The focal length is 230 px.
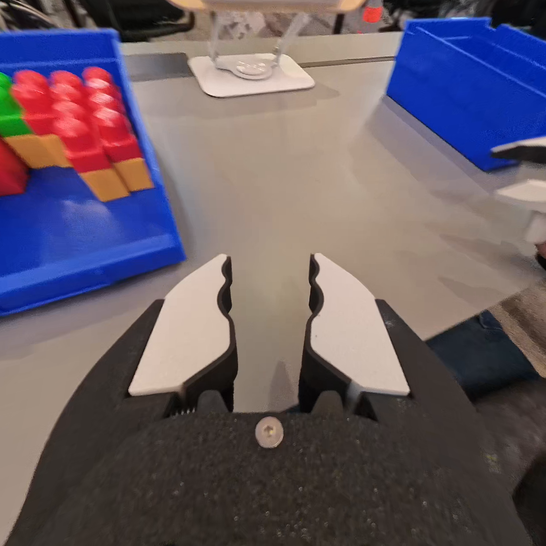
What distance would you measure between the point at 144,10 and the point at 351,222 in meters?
1.834

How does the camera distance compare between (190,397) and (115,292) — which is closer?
(190,397)

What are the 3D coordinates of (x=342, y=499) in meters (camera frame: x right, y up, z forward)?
(0.012, -0.040, 0.040)

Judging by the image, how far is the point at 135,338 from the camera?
75mm

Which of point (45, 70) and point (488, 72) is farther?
point (488, 72)

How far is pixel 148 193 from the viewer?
283 mm

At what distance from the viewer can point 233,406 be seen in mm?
181

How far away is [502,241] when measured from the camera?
0.291m

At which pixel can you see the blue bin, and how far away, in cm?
(88, 236), 24.5 cm

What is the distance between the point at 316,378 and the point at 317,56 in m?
0.733

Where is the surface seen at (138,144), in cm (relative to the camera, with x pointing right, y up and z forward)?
(-14.3, 13.7, 24.3)

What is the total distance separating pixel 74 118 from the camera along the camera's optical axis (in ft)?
0.736

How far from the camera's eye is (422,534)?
0.121 feet

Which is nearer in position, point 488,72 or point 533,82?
point 488,72

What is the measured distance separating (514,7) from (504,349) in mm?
3705

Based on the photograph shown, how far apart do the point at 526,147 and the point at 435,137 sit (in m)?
0.230

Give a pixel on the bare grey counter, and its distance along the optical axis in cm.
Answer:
[266, 183], 31.3 cm

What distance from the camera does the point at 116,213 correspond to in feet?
0.865

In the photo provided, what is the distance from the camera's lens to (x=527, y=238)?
21.8 cm
